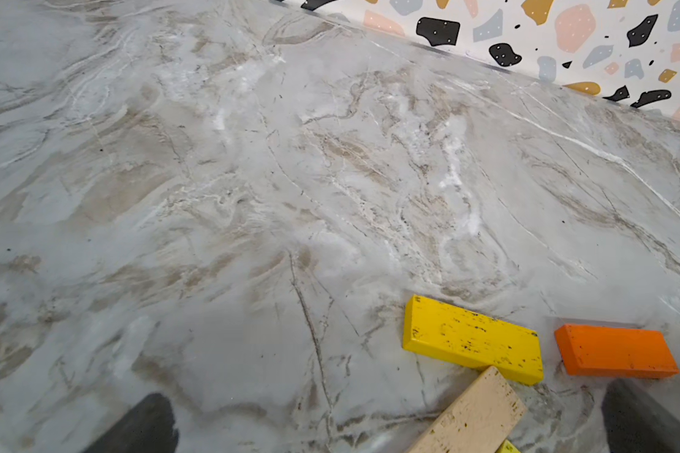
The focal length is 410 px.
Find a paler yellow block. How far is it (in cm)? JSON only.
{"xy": [456, 335], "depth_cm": 25.5}
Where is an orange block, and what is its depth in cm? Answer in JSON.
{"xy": [598, 350], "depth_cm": 28.3}
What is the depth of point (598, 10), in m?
0.506
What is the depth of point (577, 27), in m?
0.520
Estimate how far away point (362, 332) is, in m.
0.252
